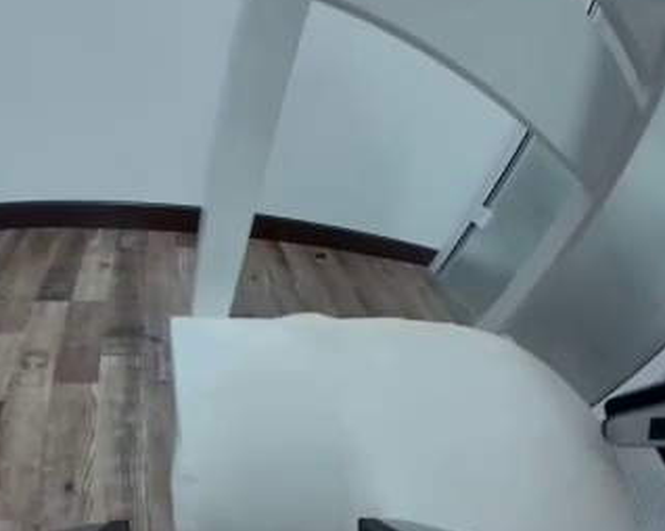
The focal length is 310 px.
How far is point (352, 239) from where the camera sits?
56.85 inches

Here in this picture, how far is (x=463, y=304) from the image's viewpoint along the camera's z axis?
5.099 ft

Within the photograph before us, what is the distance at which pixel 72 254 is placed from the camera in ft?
2.657

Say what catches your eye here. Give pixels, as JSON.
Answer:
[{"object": "cushion", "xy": [417, 442]}]

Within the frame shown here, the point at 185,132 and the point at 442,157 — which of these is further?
the point at 442,157

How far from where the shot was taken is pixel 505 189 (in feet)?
4.836

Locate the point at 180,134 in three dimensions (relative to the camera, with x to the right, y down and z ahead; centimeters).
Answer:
(-45.2, -44.3, 95.4)

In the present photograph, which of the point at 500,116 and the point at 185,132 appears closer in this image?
the point at 185,132

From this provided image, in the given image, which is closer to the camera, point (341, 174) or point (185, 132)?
point (185, 132)

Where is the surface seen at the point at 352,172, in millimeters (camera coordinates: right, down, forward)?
(80, -354, 1271)

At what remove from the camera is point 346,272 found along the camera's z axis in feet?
4.287

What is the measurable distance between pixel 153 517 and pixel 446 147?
1535mm

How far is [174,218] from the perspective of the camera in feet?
3.541

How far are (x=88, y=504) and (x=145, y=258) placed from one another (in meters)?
0.767

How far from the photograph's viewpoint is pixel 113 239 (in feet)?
3.092

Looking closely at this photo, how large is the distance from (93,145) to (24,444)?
2.937 ft

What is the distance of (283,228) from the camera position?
1.287 m

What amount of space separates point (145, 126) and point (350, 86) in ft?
2.154
